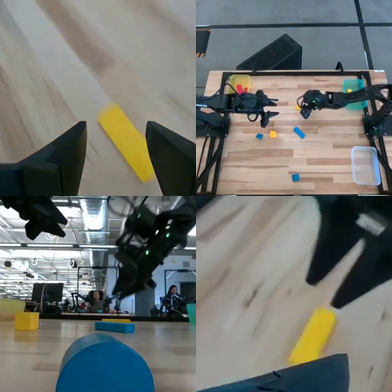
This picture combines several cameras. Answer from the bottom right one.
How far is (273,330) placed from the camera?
0.383 metres

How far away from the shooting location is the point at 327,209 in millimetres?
288

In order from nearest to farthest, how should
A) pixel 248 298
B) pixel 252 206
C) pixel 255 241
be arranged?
pixel 248 298 → pixel 255 241 → pixel 252 206

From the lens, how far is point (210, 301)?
16.39 inches

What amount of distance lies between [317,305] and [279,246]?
0.377 feet

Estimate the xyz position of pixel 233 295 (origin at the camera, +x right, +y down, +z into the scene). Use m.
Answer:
(-0.068, 0.002, 0.420)

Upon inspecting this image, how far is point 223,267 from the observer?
0.452 m

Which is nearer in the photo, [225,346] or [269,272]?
[225,346]

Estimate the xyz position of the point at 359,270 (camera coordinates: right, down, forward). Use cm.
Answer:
(5.2, -1.9, 26.2)

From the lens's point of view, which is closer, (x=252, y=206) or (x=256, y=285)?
(x=256, y=285)

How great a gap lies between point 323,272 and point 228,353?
0.137 m

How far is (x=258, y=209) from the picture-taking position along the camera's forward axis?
52.8 centimetres

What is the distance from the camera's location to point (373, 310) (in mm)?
392

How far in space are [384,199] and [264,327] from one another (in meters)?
0.206

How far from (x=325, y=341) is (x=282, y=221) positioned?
0.221m

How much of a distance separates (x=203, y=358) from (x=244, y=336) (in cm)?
4.4

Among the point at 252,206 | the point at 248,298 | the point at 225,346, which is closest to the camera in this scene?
the point at 225,346

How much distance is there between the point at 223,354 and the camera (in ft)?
1.207

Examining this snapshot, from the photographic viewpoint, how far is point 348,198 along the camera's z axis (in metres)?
0.282

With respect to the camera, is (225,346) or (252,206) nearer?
(225,346)

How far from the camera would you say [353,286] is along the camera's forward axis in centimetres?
26.9

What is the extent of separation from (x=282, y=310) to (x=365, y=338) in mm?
102

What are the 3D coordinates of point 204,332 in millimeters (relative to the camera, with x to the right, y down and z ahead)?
(-91, 42, 388)
